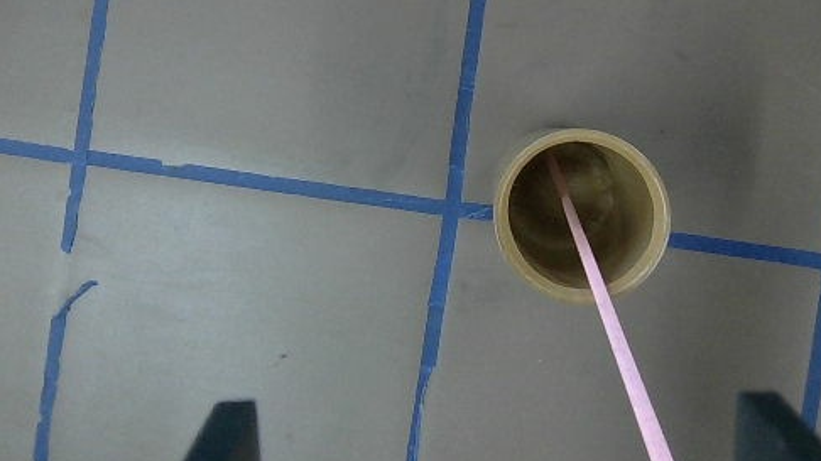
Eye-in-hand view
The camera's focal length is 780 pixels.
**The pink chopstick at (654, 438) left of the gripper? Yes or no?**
No.

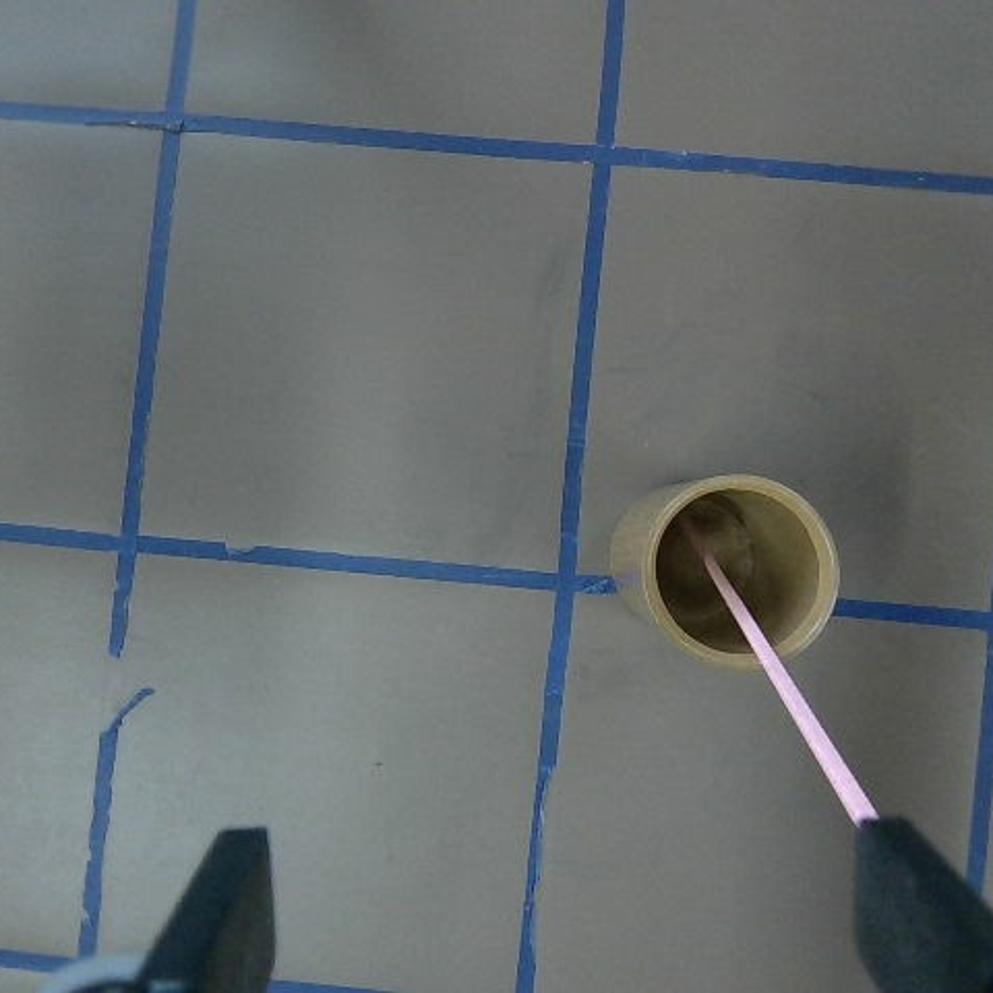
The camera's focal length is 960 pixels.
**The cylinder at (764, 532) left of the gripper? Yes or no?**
No.

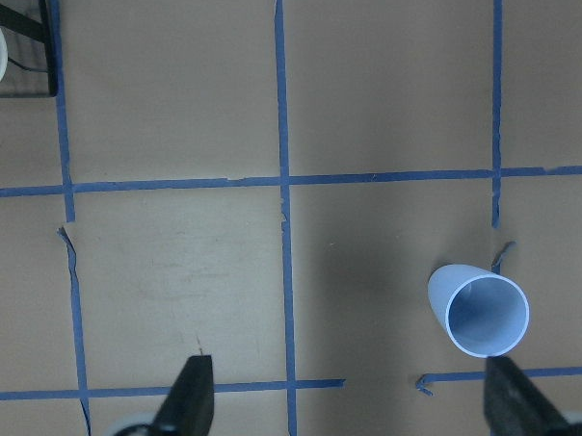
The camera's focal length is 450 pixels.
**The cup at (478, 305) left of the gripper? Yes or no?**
No.

